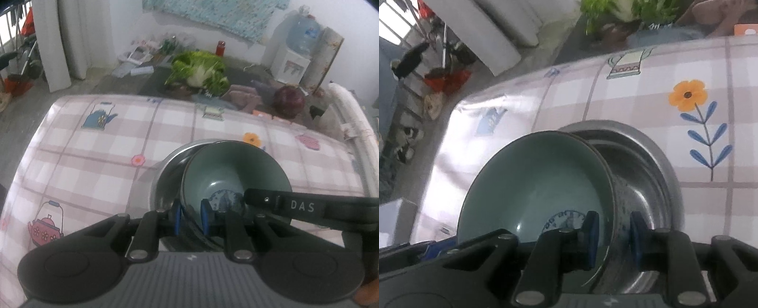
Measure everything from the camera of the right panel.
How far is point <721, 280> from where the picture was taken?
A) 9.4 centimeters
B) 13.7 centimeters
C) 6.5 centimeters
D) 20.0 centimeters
C
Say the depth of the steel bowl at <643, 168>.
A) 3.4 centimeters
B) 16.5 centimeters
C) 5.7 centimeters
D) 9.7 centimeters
B
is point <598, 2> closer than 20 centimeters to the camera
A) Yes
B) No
B
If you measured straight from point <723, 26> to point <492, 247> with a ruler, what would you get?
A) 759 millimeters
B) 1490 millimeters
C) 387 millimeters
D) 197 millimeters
C
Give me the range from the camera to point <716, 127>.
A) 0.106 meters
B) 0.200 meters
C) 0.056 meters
B
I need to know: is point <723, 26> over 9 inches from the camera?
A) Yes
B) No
A
